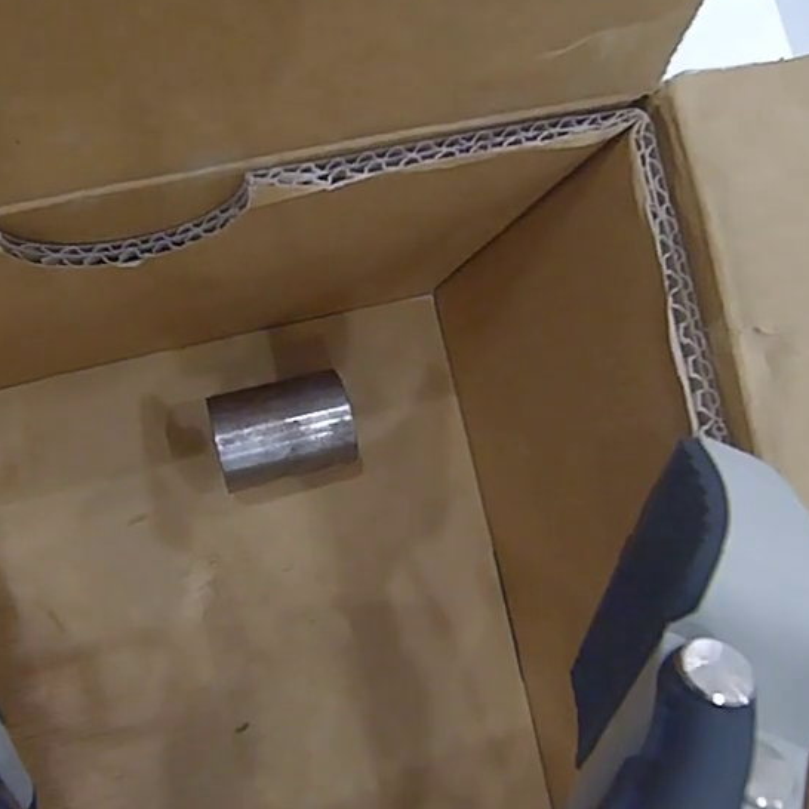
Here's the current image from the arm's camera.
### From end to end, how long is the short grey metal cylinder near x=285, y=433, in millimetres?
52 mm

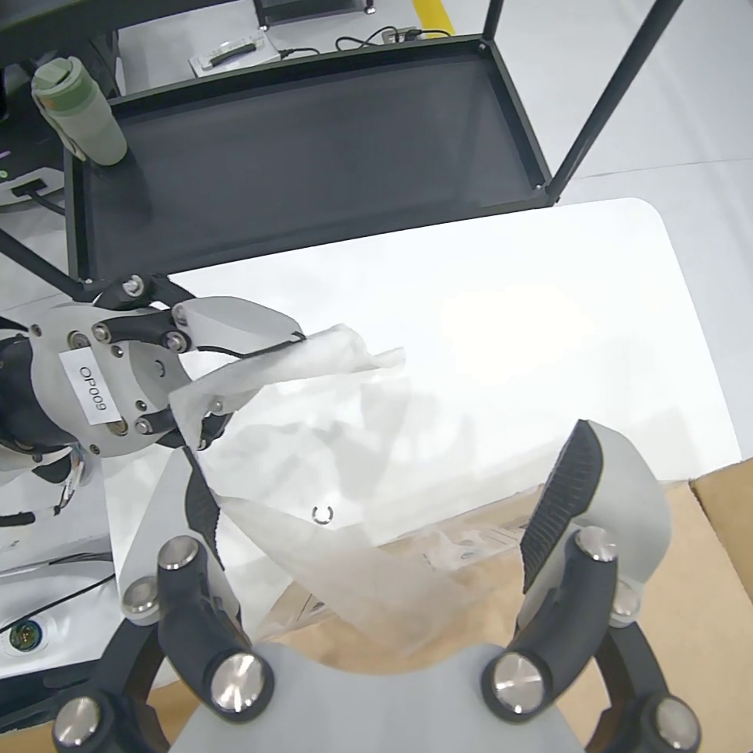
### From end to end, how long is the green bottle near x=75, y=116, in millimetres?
154 mm

